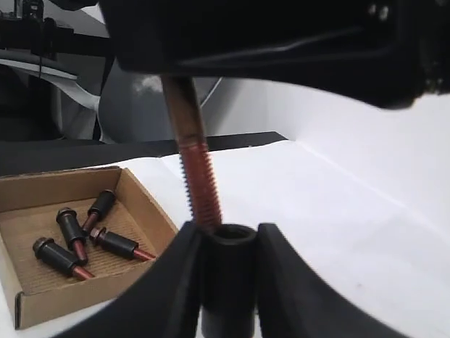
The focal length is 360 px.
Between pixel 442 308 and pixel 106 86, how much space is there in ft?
3.377

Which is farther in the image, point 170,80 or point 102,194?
point 102,194

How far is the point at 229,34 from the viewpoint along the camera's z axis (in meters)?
0.085

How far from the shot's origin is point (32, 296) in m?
0.272

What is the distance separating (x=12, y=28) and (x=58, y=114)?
885 mm

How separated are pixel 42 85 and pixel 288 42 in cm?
218.7

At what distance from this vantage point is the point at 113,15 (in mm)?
87

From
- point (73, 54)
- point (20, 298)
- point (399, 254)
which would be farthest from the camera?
point (73, 54)

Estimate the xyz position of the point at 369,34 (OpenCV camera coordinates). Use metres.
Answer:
(0.032, -0.029, 0.077)

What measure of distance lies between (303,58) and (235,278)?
2.50 inches

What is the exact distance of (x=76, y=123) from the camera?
1733 millimetres

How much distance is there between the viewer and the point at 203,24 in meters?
0.085

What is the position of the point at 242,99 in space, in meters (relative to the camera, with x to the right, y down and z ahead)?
(0.047, -0.190, 0.959)

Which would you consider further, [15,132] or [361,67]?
[15,132]

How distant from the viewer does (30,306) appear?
0.906ft

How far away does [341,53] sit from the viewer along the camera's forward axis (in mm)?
76

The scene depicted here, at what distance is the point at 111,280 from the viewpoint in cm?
31.8
